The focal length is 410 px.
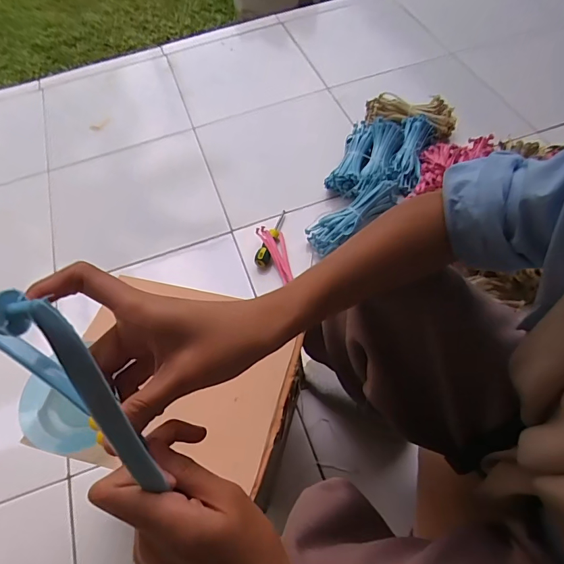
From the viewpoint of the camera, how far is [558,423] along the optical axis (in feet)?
0.756

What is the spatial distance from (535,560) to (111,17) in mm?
2308

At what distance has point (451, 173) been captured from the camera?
0.324 metres

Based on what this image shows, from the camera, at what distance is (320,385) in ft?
2.311

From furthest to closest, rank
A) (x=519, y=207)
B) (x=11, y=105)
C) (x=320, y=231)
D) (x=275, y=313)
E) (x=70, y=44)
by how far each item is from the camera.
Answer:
(x=70, y=44)
(x=11, y=105)
(x=320, y=231)
(x=519, y=207)
(x=275, y=313)

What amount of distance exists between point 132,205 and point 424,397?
1.292 meters

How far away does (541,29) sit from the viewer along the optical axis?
1.292 metres

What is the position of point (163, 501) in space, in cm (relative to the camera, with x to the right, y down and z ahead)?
(-5.8, 10.7, 19.9)

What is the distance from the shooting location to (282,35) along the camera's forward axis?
1.290 m

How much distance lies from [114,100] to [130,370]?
1326mm

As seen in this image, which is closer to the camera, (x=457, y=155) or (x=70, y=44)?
(x=457, y=155)

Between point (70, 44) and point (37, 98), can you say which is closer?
point (37, 98)

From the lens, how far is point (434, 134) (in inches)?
38.05

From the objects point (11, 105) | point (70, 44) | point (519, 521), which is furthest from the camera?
point (70, 44)

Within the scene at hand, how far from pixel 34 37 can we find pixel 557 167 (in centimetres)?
222.6

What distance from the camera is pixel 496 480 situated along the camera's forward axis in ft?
1.235

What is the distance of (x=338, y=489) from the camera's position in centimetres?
35.9

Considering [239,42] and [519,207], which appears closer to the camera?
[519,207]

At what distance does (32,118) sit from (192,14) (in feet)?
3.035

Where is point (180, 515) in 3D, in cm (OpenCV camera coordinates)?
(-4.9, 11.4, 19.9)

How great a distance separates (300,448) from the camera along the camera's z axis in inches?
26.34

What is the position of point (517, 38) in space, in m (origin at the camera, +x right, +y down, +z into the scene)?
(0.718, -0.739, 1.279)

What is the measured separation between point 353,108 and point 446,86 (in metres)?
0.343
